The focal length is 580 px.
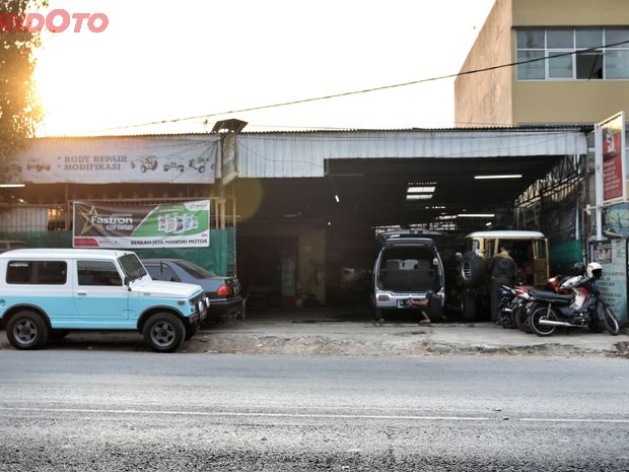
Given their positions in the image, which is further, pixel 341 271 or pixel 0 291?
pixel 341 271

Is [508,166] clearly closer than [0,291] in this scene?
No

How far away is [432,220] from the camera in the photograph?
32.1 metres

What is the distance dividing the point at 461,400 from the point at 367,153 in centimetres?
977

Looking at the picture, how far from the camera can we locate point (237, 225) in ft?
77.3

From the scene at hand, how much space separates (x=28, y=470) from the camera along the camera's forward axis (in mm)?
4485

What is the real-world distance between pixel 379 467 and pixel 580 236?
1302 centimetres

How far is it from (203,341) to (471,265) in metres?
7.25

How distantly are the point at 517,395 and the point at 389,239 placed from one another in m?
9.34

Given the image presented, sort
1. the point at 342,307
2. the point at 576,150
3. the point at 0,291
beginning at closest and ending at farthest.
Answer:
1. the point at 0,291
2. the point at 576,150
3. the point at 342,307

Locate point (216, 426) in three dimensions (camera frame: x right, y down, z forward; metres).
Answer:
(-0.96, 1.86, 5.64)

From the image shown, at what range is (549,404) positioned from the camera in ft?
21.3

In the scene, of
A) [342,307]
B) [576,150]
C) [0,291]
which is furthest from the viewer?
[342,307]

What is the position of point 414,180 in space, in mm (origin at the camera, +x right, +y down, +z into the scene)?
(3428, -1913, 19693)

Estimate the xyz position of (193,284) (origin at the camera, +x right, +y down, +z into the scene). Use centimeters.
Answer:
(-261, 105, 1244)

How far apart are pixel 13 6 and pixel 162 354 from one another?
33.2ft

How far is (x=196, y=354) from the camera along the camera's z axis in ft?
35.4

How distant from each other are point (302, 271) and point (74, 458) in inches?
739

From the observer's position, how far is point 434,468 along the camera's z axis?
446cm

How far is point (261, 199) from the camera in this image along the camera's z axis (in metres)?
22.2

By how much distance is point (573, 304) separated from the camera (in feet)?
40.9

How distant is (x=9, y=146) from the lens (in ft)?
50.6

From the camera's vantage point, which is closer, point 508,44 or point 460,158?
point 460,158
